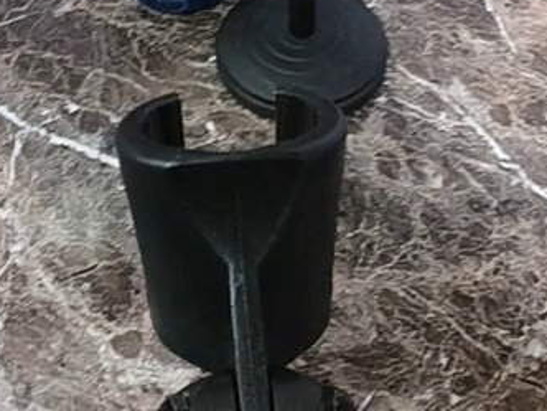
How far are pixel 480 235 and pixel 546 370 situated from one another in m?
0.08

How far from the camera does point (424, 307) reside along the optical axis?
285 millimetres

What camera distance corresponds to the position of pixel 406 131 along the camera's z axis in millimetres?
331

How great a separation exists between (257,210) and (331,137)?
0.052 ft

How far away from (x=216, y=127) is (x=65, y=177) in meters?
0.10

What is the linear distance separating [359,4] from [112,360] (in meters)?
0.27

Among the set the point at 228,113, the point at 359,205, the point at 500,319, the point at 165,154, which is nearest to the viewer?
the point at 165,154

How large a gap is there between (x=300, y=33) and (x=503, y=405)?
0.24 m

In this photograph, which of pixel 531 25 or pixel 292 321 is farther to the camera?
pixel 531 25

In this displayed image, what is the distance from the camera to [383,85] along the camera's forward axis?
1.135 feet

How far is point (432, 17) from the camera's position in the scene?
14.57 inches

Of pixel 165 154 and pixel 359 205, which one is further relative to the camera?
pixel 359 205

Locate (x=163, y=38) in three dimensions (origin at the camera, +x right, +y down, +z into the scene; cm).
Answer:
(-7.5, -11.3, 36.8)

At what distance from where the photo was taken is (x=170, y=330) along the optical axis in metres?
0.10

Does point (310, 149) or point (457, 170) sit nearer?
point (310, 149)

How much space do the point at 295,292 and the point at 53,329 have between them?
0.23 metres

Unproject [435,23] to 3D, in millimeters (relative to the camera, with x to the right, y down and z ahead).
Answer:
(114, -124, 367)

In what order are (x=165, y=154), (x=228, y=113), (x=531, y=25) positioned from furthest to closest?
(x=531, y=25), (x=228, y=113), (x=165, y=154)

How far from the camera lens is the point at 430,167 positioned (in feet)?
1.05

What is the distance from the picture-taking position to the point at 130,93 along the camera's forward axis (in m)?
0.35

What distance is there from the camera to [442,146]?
1.070 feet

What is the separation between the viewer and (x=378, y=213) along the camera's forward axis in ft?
1.01

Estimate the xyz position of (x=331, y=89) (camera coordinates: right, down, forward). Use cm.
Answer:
(3.4, -6.7, 32.3)
